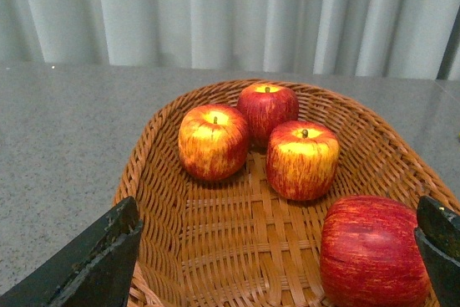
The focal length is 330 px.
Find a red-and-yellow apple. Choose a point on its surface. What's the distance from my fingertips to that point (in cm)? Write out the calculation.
Where the fingertips would meet: at (271, 201), depth ≈ 10.2 cm
Red-and-yellow apple: at (304, 149), depth ≈ 28.0 cm
Forward = object depth - fingertip depth = 28.0 - 10.2 = 17.8 cm
Right of the fingertips ≈ 4.3 cm
Down from the fingertips ≈ -0.6 cm
Total distance = √(forward² + right² + down²) = √(17.8² + 4.3² + (-0.6)²) = 18.3 cm
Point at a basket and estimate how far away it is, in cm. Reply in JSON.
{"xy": [228, 256], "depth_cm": 25.2}
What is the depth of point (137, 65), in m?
0.660
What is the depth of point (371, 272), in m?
0.177
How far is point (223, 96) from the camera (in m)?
0.410
